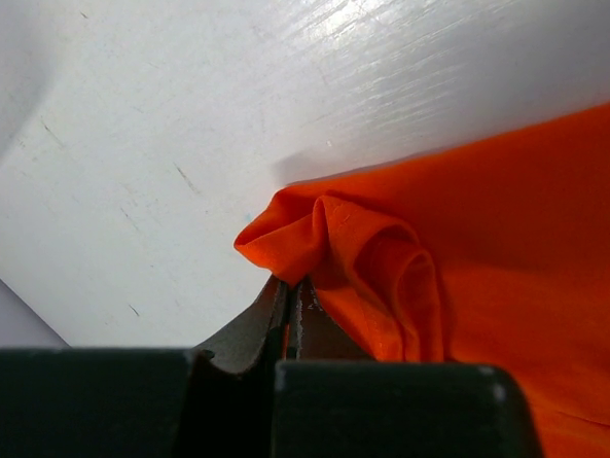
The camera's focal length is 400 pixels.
> How far is pixel (177,224) from me, looking through this camera? No need to be exact. Don't use digits.
twenty centimetres
> I need the actual distance from pixel (546,221) to pixel (351,283), not the on-screen one. No need to be exact. Don't use digits.
six centimetres
> which of pixel (546,221) and pixel (379,274) does the camera see from farther away
pixel (379,274)
